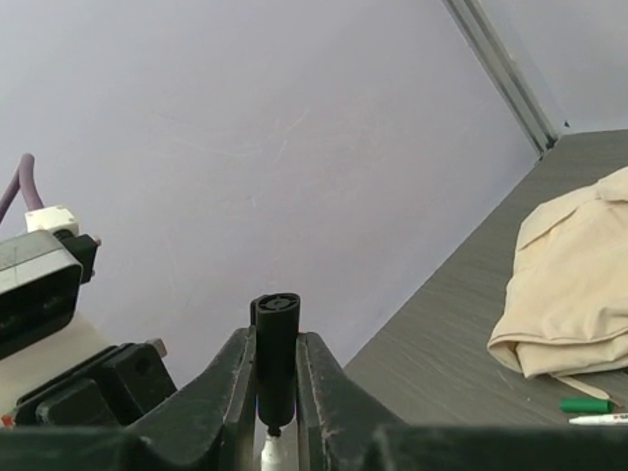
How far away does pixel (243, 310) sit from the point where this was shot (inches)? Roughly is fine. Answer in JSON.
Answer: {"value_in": 31}
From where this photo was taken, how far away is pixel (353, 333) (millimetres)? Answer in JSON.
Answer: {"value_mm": 864}
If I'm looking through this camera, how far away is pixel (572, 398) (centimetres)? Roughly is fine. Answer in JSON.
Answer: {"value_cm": 50}
